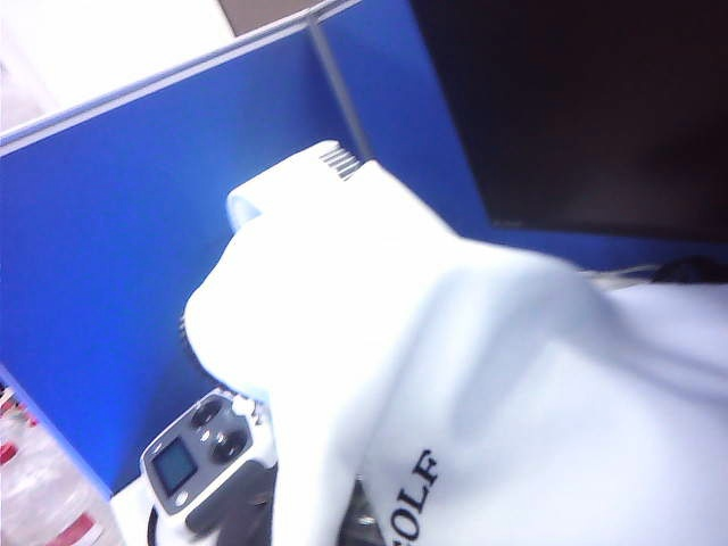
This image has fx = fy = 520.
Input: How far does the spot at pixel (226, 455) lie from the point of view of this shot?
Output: Depth: 626mm.
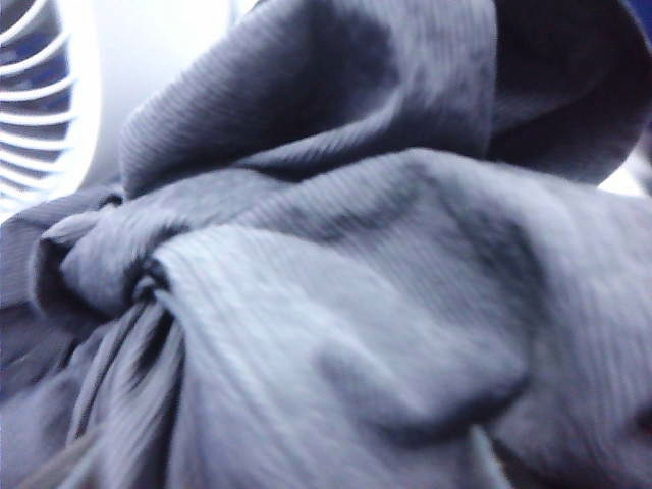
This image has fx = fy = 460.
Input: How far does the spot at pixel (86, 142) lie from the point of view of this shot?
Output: Depth: 190mm.
